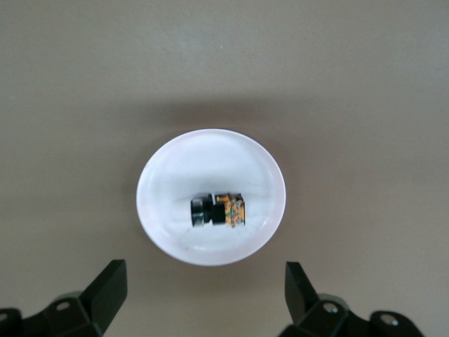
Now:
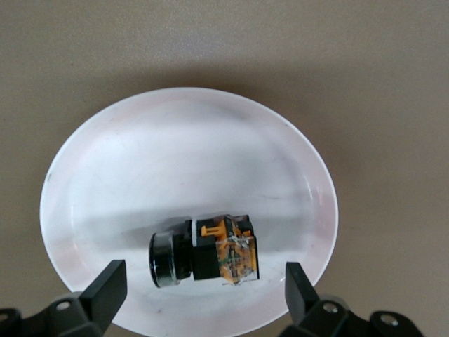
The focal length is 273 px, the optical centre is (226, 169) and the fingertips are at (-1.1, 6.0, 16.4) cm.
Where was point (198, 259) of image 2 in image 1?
[215, 212]
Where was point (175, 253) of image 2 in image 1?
[203, 208]
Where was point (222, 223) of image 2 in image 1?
[227, 196]
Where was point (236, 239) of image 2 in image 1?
[234, 202]
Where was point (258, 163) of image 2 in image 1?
[247, 166]
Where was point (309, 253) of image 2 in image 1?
[271, 216]
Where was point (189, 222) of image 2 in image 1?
[210, 195]
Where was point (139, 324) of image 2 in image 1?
[176, 253]
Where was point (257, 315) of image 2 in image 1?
[244, 249]
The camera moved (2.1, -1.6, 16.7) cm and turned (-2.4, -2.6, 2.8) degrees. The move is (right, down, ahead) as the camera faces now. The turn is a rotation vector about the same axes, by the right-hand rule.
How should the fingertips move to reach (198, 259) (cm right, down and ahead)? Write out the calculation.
Same point in image 1: (215, 212)
Lens distortion: small
Without the rotation = (215, 212) rotated by (2.4, 2.6, -2.8) degrees = (229, 201)
Disparity in y = 201 - 259 = -58 px
Pixels from centre = 201 - 169 = 32 px
Depth = (focal length * move down - pixels from centre * move ahead) / disparity = (273 * (-1.6) - 32 * 16.7) / (-58) = (-436.8 - 534.4) / (-58) = -971.2 / (-58) = 16.7 cm
Right of the camera = (x - centre x) * depth / focal length = (198 - 226) * 16.7 / 273 = -1.7 cm
Down from the camera = (y - centre y) * depth / focal length = (259 - 169) * 16.7 / 273 = 5.5 cm
From the fingertips = (right, down, depth) - fingertips = (-1.7, 5.5, 16.7) - (-1.1, 6.0, 16.4) = (-0.6, -0.5, 0.3) cm
Is that point where the fingertips would close? yes
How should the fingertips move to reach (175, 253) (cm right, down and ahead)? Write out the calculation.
Same point in image 1: (203, 208)
Lens distortion: small
Without the rotation = (203, 208) rotated by (2.4, 2.6, -2.8) degrees = (217, 197)
Disparity in y = 197 - 253 = -56 px
Pixels from centre = 197 - 169 = 28 px
Depth = (focal length * move down - pixels from centre * move ahead) / disparity = (273 * (-1.6) - 28 * 16.7) / (-56) = (-436.8 - 467.6) / (-56) = -904.4 / (-56) = 16.1 cm
Right of the camera = (x - centre x) * depth / focal length = (175 - 226) * 16.1 / 273 = -3.0 cm
Down from the camera = (y - centre y) * depth / focal length = (253 - 169) * 16.1 / 273 = 5.0 cm
From the fingertips = (right, down, depth) - fingertips = (-3.0, 5.0, 16.1) - (-1.1, 6.0, 16.4) = (-1.9, -1.0, -0.3) cm
Is that point where the fingertips would close? maybe
